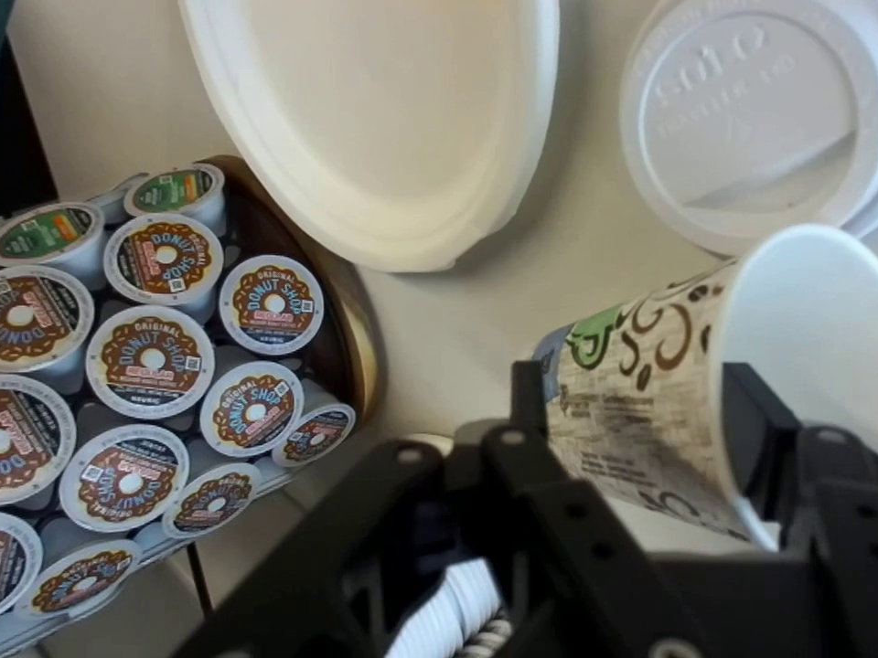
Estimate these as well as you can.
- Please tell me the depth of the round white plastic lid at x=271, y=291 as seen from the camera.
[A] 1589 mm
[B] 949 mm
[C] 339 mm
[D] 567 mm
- [C]
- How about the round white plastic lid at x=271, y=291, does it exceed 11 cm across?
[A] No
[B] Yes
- [A]
